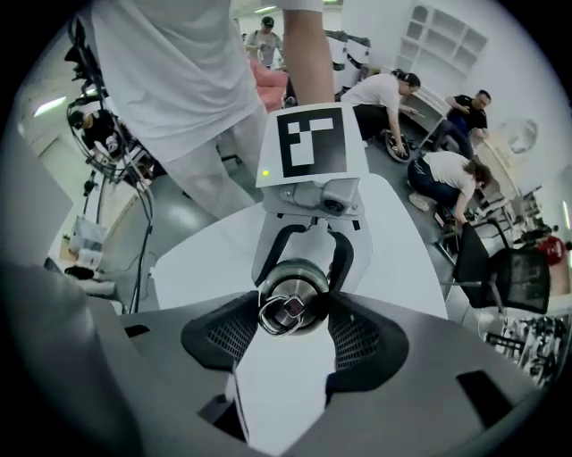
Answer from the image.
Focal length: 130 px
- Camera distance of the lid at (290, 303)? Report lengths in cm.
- The lid at (290, 303) sits 8.8 cm from the camera.
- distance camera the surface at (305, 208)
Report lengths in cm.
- The depth of the surface at (305, 208) is 11.0 cm.
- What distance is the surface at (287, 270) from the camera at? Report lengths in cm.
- Measured from the camera, the surface at (287, 270) is 10.1 cm away.
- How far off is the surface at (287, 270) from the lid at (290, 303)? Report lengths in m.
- The real-world distance between the lid at (290, 303) and the surface at (287, 270) is approximately 0.024 m.
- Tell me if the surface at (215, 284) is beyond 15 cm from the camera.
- yes
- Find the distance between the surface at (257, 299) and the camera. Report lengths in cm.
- In camera coordinates, the surface at (257, 299) has a depth of 9.5 cm.
